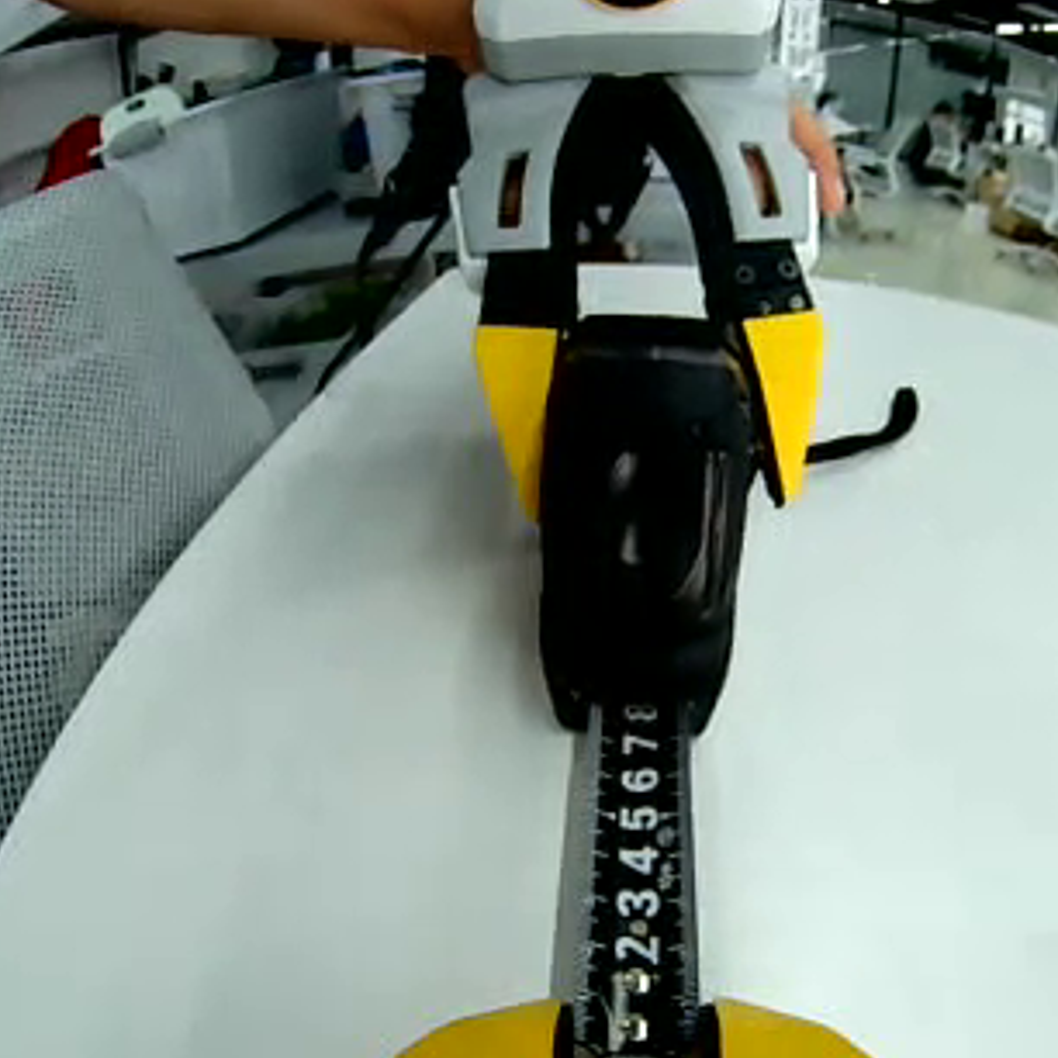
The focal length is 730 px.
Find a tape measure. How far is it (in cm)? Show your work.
Pixel: (641, 911)
Opposite edges: (587, 887), (694, 885)
Span in pixels = √((694 - 587)² + (887 - 885)²) = 107 px
True span ≈ 2.1 cm
Depth = focal length × true span / span in pixels = 730 × 2.1 / 107 = 14.3 cm
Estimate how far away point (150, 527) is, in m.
0.25
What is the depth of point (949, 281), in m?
2.66
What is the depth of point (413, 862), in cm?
15.5
